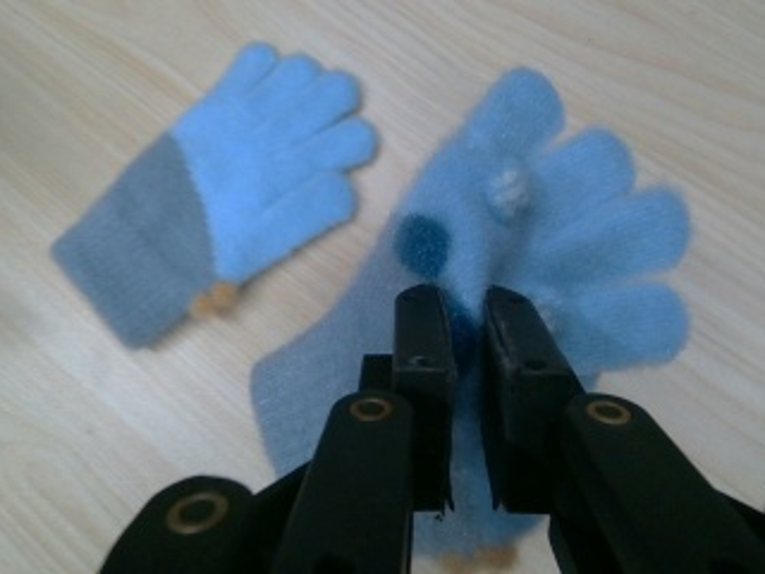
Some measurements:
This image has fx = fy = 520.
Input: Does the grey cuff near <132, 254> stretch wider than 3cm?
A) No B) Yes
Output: B) Yes
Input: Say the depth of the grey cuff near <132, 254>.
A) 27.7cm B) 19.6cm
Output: B) 19.6cm
